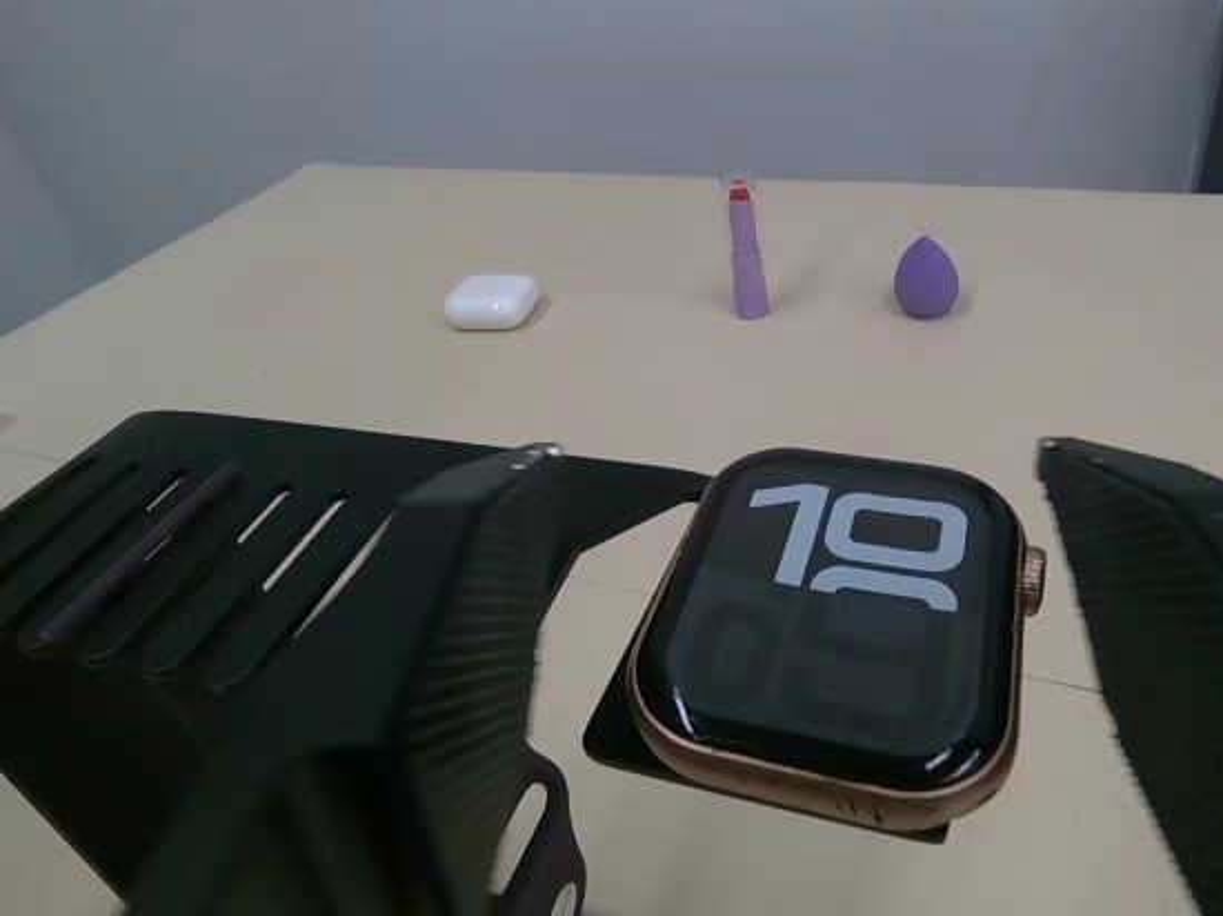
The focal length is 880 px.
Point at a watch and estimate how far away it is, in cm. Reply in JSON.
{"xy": [828, 654], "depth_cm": 8.8}
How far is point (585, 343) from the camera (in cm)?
49.3
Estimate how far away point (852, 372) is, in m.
0.440
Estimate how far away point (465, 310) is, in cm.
51.7
